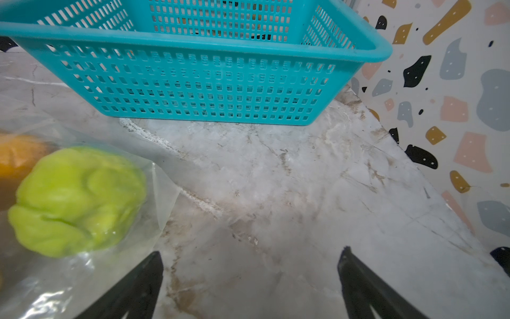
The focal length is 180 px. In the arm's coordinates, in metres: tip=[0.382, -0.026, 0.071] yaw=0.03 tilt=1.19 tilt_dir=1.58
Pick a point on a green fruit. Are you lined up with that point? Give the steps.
Green fruit: pixel (77, 201)
Spot straight below the gripper: (246, 280)
Offset right in the picture ~ -0.100 m
Offset up in the picture ~ 0.024 m
Picture right, in the arm's axes = (cos(yaw), sin(yaw)) = (cos(0.03), sin(0.03)) = (1.000, 0.030)
Picture up, in the arm's axes = (-sin(yaw), cos(yaw)) = (-0.030, 1.000)
Move = offset right * picture right + offset up * picture up = -0.100 * (1.000, 0.030) + 0.024 * (-0.030, 1.000) = (-0.101, 0.021) m
New position = tip + move = (0.382, -0.026) + (-0.101, 0.021) = (0.281, -0.005) m
Distance to move = sqrt((-0.101)**2 + 0.021**2) = 0.103 m
Lined up (within 0.02 m)? 0.103 >= 0.02, so no
